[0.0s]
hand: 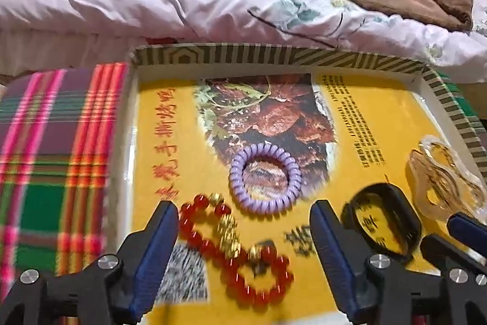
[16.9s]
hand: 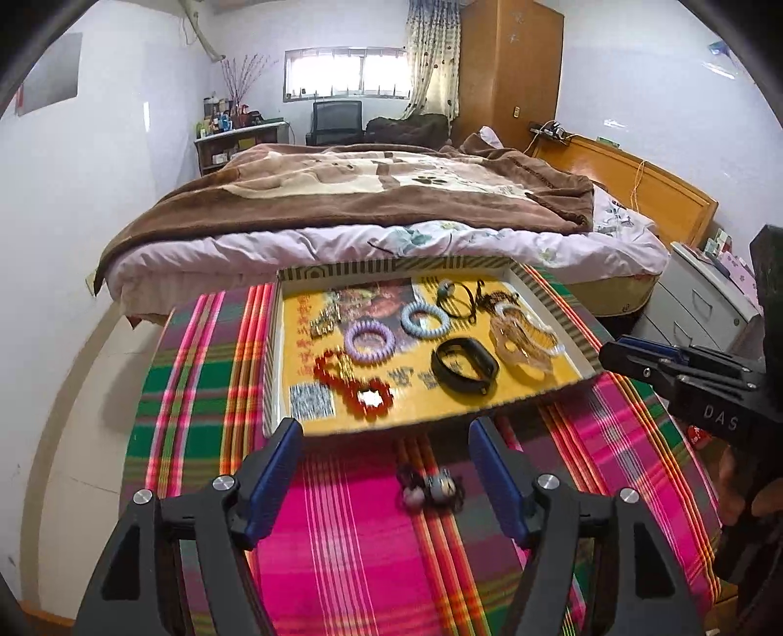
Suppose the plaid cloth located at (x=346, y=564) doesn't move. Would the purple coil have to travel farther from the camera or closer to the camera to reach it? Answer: Closer.
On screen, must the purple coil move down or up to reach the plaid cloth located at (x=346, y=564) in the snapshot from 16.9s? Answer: Down.
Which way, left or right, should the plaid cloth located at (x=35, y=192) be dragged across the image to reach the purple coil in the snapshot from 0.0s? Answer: Right.
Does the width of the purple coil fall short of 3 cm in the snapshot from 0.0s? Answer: No.
